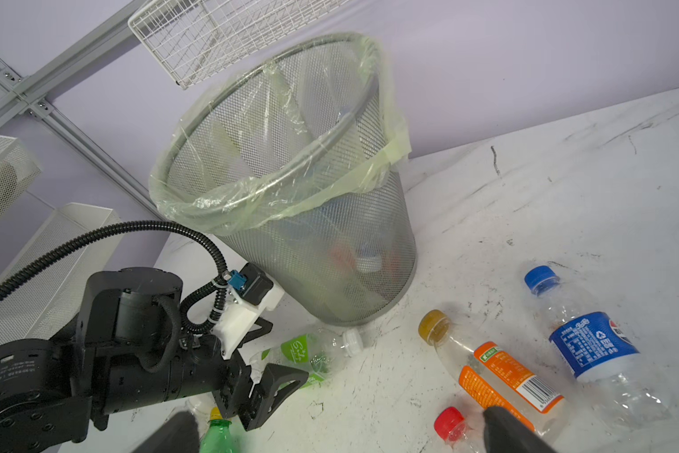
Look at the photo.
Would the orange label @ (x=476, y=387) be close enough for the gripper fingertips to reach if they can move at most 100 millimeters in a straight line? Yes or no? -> No
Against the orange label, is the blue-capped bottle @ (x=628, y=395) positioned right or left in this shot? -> Right
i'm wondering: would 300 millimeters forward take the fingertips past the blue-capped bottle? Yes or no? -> Yes
